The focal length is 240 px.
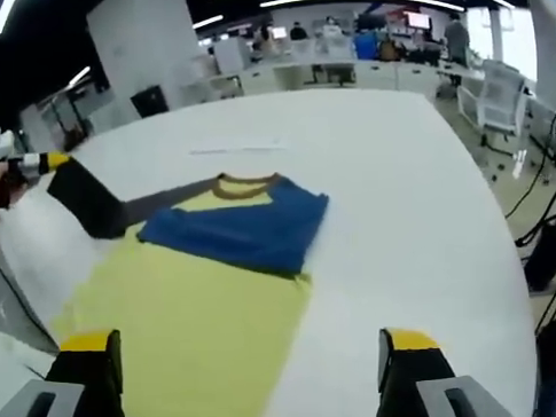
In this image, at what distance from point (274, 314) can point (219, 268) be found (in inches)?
4.08

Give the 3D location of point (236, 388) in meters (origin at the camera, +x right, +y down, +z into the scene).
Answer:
(-0.035, 0.172, 0.184)

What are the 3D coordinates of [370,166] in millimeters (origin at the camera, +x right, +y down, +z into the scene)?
(180, -82, 442)

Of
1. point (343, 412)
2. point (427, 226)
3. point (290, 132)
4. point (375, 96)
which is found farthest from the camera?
point (375, 96)

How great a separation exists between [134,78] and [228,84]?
1359 millimetres

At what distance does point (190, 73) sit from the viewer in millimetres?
2408

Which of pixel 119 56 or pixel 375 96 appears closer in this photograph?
pixel 375 96

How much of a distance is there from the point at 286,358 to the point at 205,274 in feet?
0.513

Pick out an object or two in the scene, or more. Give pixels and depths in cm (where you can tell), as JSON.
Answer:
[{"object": "blue sleeve", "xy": [242, 231], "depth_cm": 35.2}, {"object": "chair", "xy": [494, 83]}, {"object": "thin pale strip", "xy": [236, 147], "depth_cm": 61.2}, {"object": "white table", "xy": [425, 214], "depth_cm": 32.2}]

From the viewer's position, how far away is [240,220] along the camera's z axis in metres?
0.373

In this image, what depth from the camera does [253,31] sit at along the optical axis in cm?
412.5

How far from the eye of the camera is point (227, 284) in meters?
0.286

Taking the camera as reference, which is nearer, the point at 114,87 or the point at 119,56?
the point at 119,56

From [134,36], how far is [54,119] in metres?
4.120

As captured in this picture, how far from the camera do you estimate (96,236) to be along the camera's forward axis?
16.28 inches

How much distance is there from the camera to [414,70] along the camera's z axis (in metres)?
1.690

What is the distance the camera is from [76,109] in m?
4.170

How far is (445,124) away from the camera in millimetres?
572
